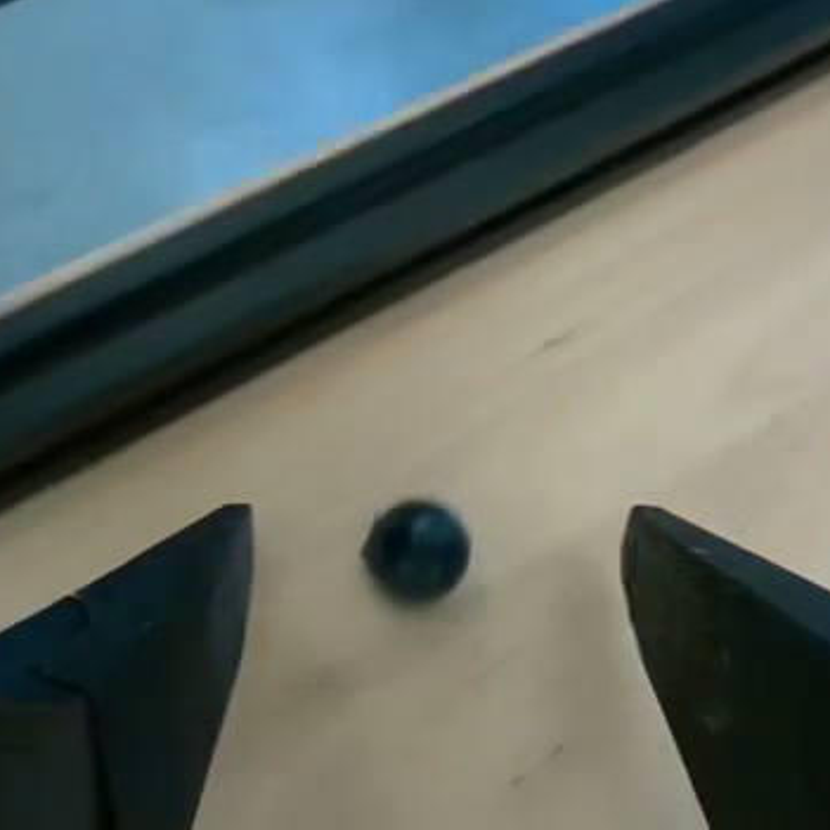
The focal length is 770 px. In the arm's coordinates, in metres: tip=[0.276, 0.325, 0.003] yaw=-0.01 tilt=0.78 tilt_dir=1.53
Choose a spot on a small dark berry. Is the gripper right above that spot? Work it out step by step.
Small dark berry: at (417, 549)
Going straight down, the gripper lands at: (432, 545)
Offset right in the picture ≈ -0.002 m
Offset up in the picture ≈ 0.000 m
Picture right, in the arm's axes = (cos(yaw), sin(yaw)) = (cos(-0.01), sin(-0.01)) = (1.000, -0.010)
Picture up, in the arm's axes = (-sin(yaw), cos(yaw)) = (0.010, 1.000)
Move = offset right × picture right + offset up × picture up = -0.002 × (1.000, -0.010) + 0.000 × (0.010, 1.000) = (-0.002, 0.000) m
New position = tip + move = (0.276, 0.325) + (-0.002, 0.000) = (0.274, 0.325) m
Length of the move = √((-0.002)² + 0.000²) = 0.002 m
Lined up (within 0.02 m)? 0.002 < 0.02, so yes
